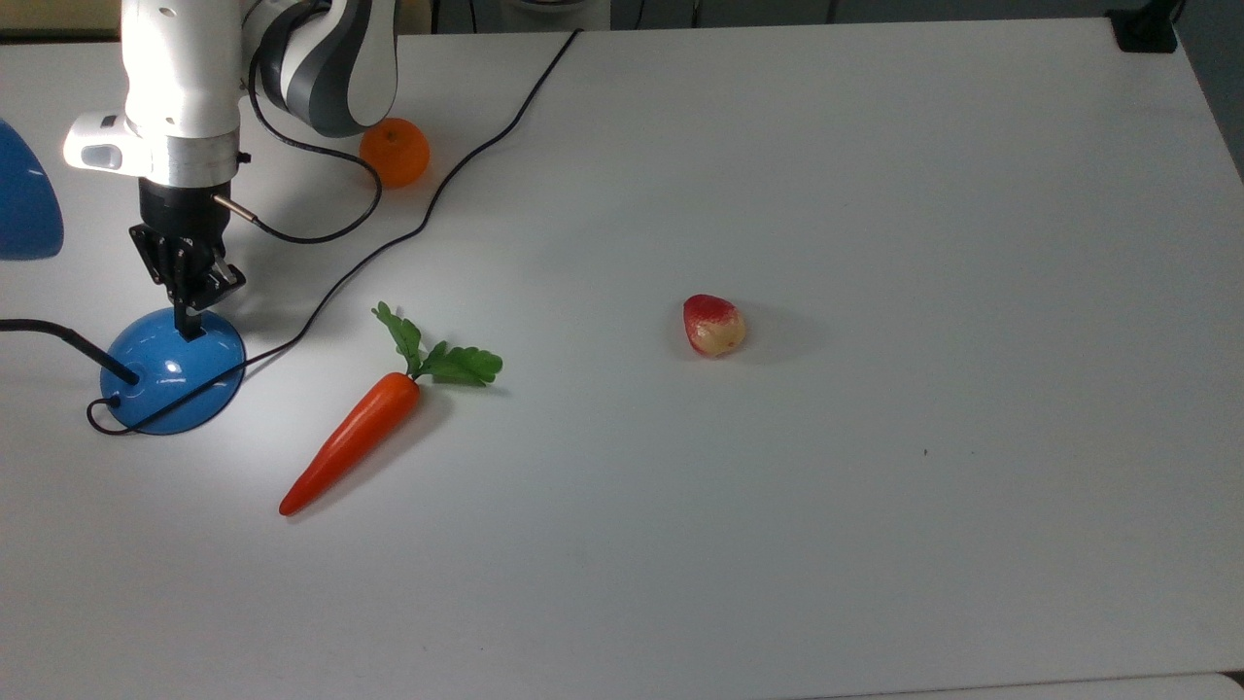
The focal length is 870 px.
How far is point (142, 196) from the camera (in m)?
0.753
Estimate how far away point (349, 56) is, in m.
0.714
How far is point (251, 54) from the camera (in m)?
0.728
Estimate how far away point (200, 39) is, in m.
0.664
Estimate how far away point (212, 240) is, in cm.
78.5
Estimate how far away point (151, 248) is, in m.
0.829
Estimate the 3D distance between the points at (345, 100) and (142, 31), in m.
0.152
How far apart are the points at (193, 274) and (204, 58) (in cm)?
22.0
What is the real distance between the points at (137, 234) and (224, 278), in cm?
10.2
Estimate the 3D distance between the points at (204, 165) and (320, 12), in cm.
16.2
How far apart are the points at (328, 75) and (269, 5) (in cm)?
8.8
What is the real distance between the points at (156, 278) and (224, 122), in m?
0.204
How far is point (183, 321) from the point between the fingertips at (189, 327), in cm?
2.0
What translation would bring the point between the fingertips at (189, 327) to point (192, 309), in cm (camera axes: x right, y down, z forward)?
1.8, -1.6, -2.9
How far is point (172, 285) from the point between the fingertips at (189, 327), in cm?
5.6
